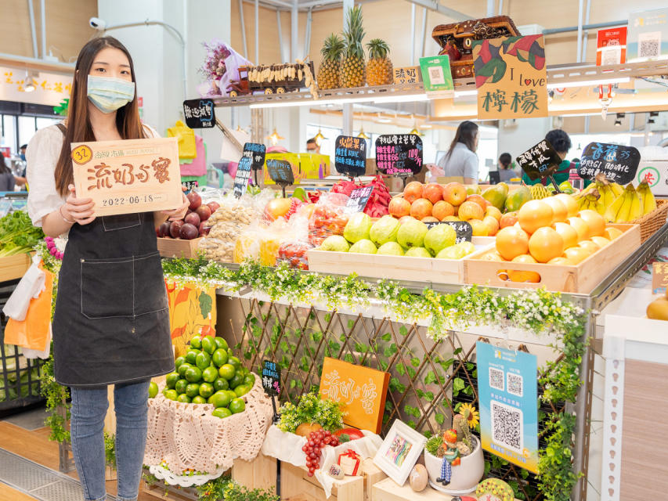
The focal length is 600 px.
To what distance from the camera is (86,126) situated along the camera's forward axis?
2.06 meters

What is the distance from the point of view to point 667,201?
3.43 meters

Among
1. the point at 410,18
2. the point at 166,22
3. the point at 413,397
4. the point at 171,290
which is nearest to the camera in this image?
the point at 413,397

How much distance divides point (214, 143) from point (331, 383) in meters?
5.07

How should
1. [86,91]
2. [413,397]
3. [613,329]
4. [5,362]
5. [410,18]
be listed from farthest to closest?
[410,18], [5,362], [413,397], [86,91], [613,329]

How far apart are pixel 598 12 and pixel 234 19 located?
611 centimetres

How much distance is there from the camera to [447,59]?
9.55ft

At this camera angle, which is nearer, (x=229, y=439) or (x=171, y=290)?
(x=229, y=439)

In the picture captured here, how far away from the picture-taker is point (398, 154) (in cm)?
350

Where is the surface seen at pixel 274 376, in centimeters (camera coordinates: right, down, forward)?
(-26, 55, 263)

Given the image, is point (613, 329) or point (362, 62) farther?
point (362, 62)

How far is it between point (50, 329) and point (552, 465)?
2750 millimetres

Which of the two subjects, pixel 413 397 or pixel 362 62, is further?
pixel 362 62

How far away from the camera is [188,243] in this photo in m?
2.95

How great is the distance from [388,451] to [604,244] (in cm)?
109

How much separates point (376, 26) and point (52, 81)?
5.54 metres

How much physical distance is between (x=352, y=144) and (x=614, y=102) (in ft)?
20.0

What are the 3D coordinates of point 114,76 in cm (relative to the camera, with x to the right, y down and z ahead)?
(-75, -60, 204)

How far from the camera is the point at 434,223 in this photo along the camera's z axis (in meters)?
2.48

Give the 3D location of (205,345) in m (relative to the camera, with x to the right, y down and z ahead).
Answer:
(-0.58, 0.43, 2.71)

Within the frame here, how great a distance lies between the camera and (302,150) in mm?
12914

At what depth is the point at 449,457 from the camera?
6.64ft

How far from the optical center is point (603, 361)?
1.82 m
